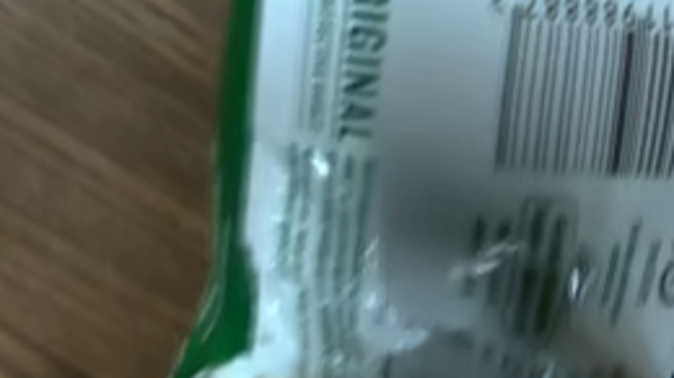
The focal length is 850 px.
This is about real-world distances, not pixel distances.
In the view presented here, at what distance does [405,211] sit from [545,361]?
0.022m

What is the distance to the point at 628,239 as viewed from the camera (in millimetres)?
80

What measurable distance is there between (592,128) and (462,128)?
0.012 metres

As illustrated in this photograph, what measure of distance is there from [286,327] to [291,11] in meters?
0.029

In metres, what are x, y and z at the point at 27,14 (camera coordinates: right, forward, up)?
(-0.038, 0.102, 0.022)

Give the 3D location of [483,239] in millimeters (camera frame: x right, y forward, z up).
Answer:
(13, 77, -5)

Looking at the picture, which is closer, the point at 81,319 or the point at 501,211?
the point at 501,211

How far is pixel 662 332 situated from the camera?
0.086 metres

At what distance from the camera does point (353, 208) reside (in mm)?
75

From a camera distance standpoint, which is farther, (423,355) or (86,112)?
(86,112)

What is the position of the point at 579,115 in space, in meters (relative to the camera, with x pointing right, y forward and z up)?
(0.021, 0.074, 0.007)

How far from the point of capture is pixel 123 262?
11.4cm

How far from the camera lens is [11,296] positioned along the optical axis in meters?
0.115

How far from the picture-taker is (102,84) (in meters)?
0.106

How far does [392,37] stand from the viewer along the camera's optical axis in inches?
2.74

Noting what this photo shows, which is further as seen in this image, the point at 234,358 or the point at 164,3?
the point at 164,3

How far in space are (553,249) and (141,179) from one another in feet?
0.183

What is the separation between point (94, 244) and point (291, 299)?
0.148 ft

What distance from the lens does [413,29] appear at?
0.070 metres

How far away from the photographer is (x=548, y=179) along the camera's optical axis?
7.6 centimetres

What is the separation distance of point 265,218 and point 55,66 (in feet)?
0.147
